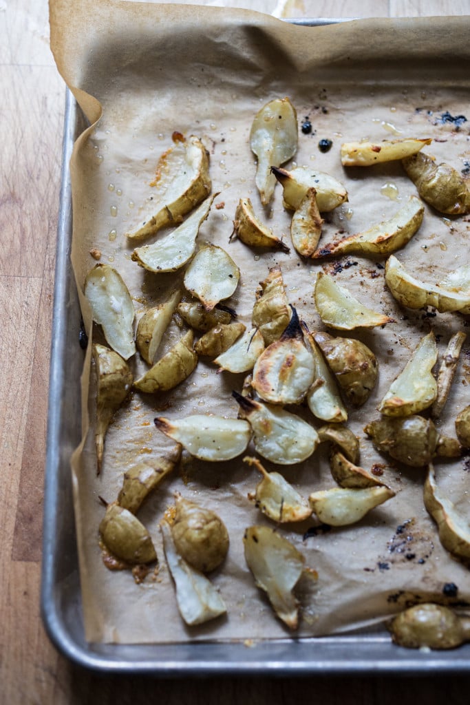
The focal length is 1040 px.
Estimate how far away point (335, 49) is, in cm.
64.8
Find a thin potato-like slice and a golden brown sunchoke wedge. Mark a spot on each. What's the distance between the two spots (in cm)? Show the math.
Thin potato-like slice: pixel (380, 234), depth ≈ 60.8 cm
Golden brown sunchoke wedge: pixel (109, 390), depth ≈ 56.9 cm
Gap in the image plane ≈ 17.9 cm
Depth gap = 60.8 - 56.9 = 3.9 cm
Total distance = √(gap in the image plane² + depth gap²) = √(17.9² + 3.9²) = 18.3 cm
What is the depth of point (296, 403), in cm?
56.6
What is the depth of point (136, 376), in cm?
58.9
